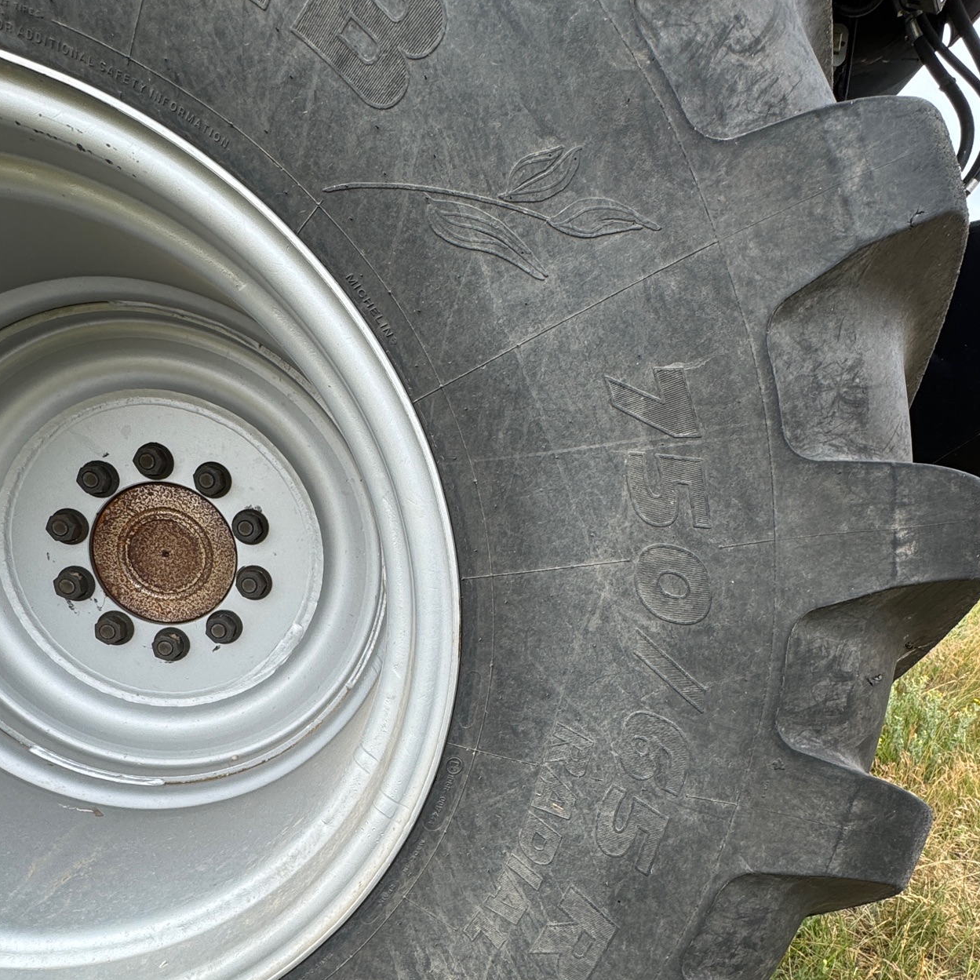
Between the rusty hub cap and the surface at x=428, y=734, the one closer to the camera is the surface at x=428, y=734.
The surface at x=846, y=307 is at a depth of 96.5 centimetres.
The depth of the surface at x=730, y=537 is 97.3 centimetres.
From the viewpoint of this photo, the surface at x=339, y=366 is 97.0 centimetres away.
